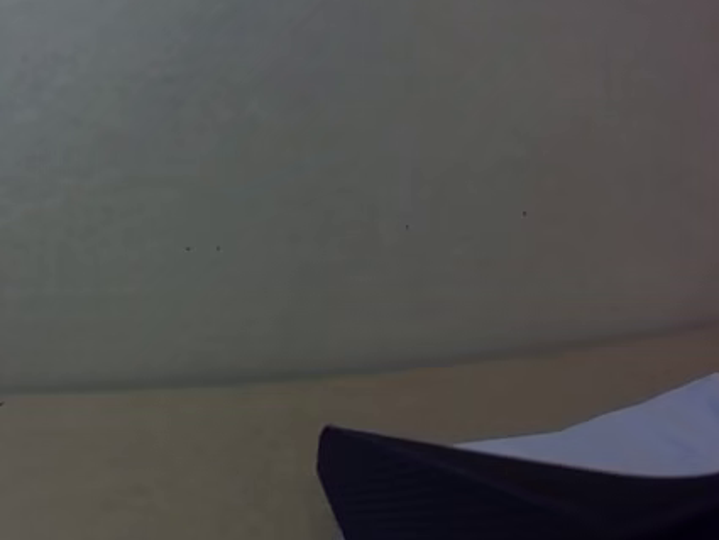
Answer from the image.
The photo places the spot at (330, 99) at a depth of 21.9 in.
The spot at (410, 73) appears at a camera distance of 22.5 in.
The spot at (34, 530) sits 10.7 in from the camera.
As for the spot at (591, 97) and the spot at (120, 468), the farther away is the spot at (591, 97).
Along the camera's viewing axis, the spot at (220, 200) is 21.5 in out.
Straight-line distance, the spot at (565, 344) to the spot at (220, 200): 15.9 in.
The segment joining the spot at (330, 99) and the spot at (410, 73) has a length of 3.5 in.
